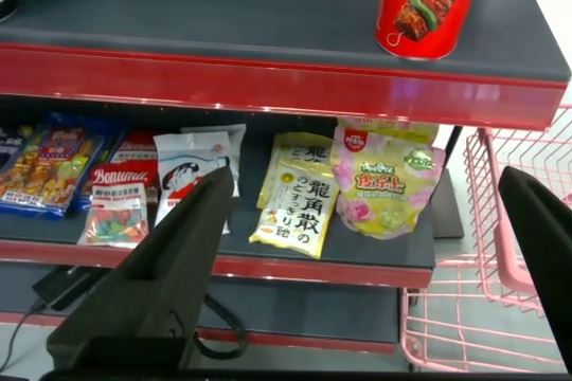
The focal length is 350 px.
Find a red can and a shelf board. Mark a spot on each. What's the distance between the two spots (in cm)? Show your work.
Red can: pixel (419, 24), depth: about 28.6 cm
Shelf board: pixel (121, 56), depth: about 32.6 cm
Gap in the image plane: about 27.5 cm
Depth gap = 32.6 - 28.6 = 4.0 cm
Total distance = sqrt(gap in the image plane^2 + depth gap^2) = sqrt(27.5^2 + 4.0^2) = 27.8 cm
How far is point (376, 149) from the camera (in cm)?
52.1
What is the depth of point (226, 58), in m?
0.321
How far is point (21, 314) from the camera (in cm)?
91.4
